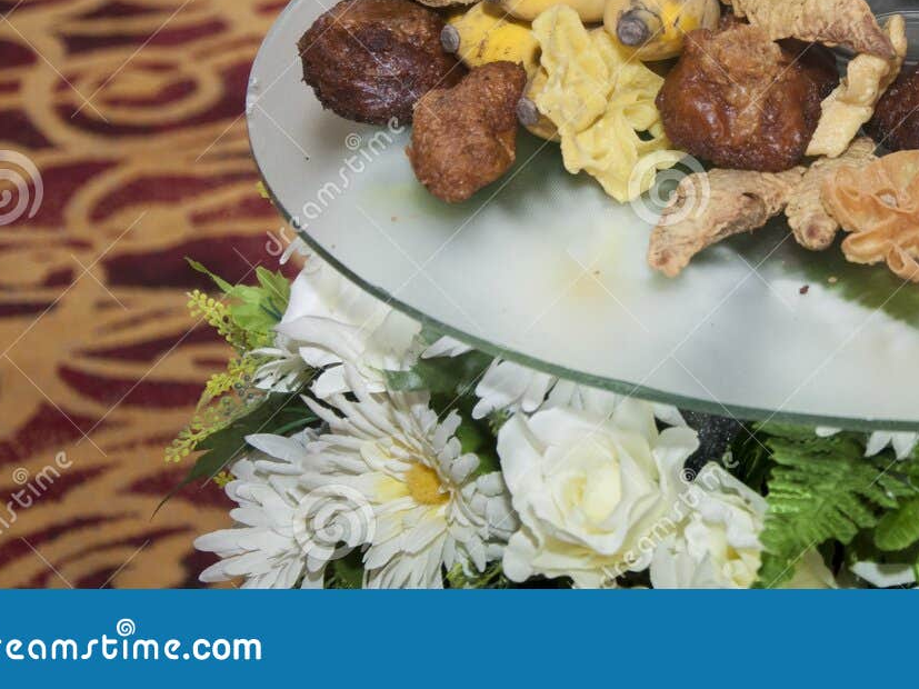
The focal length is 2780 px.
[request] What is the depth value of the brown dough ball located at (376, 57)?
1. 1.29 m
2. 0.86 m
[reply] 1
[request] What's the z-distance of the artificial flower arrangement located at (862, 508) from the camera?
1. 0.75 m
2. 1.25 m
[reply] 2
